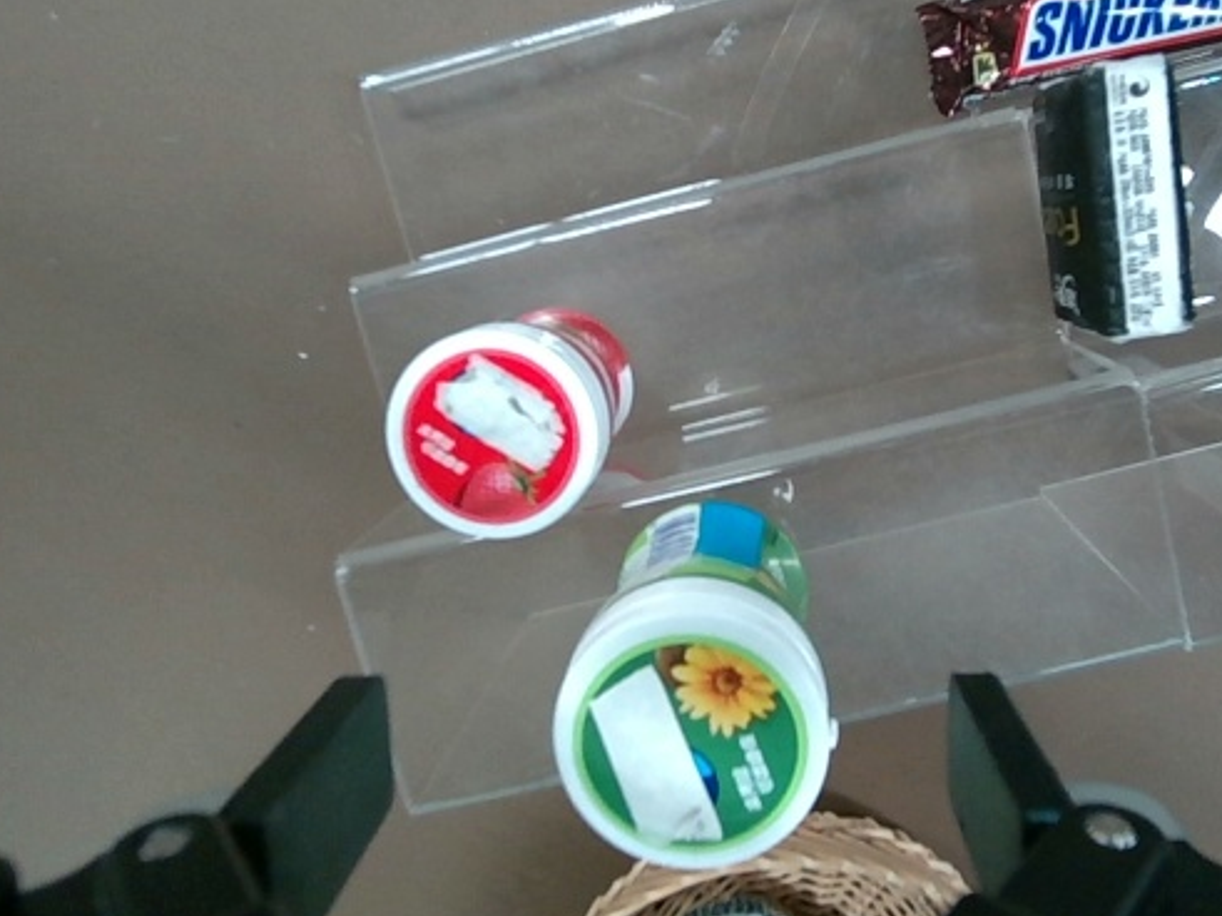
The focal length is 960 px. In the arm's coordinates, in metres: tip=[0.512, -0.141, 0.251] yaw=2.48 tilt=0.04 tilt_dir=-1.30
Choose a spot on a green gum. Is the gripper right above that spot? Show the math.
Green gum: pixel (690, 713)
Where the gripper would land: (690, 606)
Offset right in the image ≈ 0.001 m
Offset up in the image ≈ -0.019 m
Image right, in the arm's axes = (cos(yaw), sin(yaw)) = (cos(2.48), sin(2.48)) = (-0.789, 0.614)
Image up, in the arm's axes = (-sin(yaw), cos(yaw)) = (-0.614, -0.789)
Move = offset right × image right + offset up × image up = 0.001 × (-0.789, 0.614) + (-0.019) × (-0.614, -0.789) = (0.011, 0.016) m
Target = tip + move = (0.512, -0.141) + (0.011, 0.016) = (0.523, -0.125) m
Length of the move = √(0.011² + 0.016²) = 0.019 m
Lined up (within 0.02 m)? 0.019 < 0.02, so yes
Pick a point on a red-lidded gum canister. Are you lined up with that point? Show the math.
Red-lidded gum canister: pixel (496, 426)
Where the gripper would land: (690, 606)
Offset right in the image ≈ -0.053 m
Offset up in the image ≈ 0.027 m
Image right, in the arm's axes = (cos(yaw), sin(yaw)) = (cos(2.48), sin(2.48)) = (-0.789, 0.614)
Image up, in the arm's axes = (-sin(yaw), cos(yaw)) = (-0.614, -0.789)
Move = offset right × image right + offset up × image up = -0.053 × (-0.789, 0.614) + 0.027 × (-0.614, -0.789) = (0.025, -0.054) m
Target = tip + move = (0.512, -0.141) + (0.025, -0.054) = (0.537, -0.195) m
Length of the move = √(0.025² + (-0.054)²) = 0.060 m
Lined up (within 0.02 m)? 0.060 ≥ 0.02, so no
